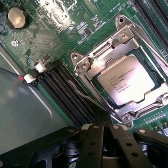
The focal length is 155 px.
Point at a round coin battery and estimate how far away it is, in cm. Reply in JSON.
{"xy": [17, 17], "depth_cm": 15.4}
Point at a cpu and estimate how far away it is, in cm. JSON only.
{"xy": [128, 79], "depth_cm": 14.6}
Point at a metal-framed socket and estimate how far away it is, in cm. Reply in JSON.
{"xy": [83, 65], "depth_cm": 15.4}
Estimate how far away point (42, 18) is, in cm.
15.4
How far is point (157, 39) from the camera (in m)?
0.13
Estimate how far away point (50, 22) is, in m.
0.15
